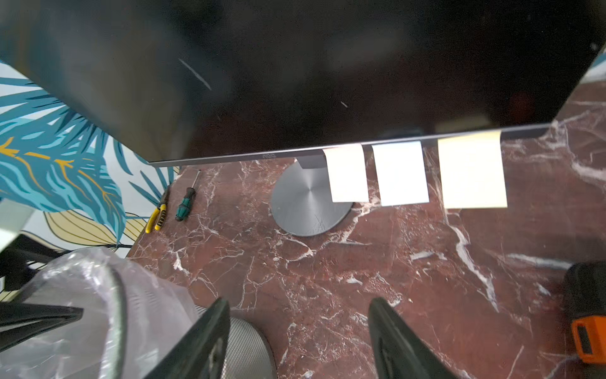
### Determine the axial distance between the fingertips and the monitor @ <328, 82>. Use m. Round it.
around 0.17 m

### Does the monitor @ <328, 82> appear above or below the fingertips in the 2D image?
above

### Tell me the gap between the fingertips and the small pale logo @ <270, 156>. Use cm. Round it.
around 26 cm

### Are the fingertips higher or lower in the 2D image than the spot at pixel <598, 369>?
higher

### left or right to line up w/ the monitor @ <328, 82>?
right

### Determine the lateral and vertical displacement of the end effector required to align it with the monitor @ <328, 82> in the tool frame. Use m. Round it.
right 0.03 m, up 0.08 m

